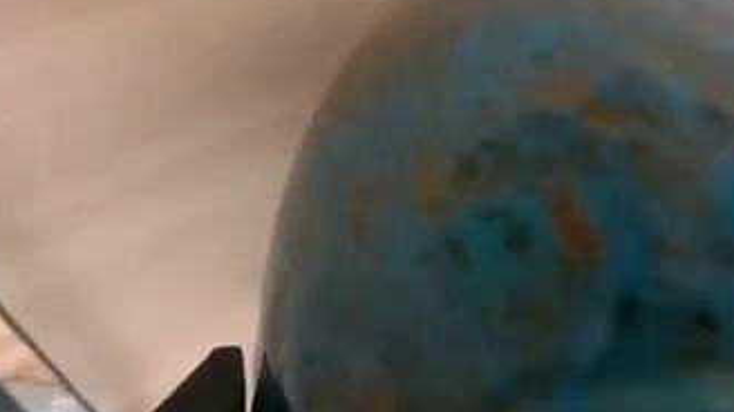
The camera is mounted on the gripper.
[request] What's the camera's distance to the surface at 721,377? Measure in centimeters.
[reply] 7.3
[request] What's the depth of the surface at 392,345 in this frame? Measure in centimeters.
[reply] 8.0
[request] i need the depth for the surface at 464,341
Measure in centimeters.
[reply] 7.7
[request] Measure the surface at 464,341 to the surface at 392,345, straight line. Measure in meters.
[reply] 0.008
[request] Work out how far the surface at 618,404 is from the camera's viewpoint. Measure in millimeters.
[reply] 71
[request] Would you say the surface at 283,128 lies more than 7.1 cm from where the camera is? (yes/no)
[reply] yes
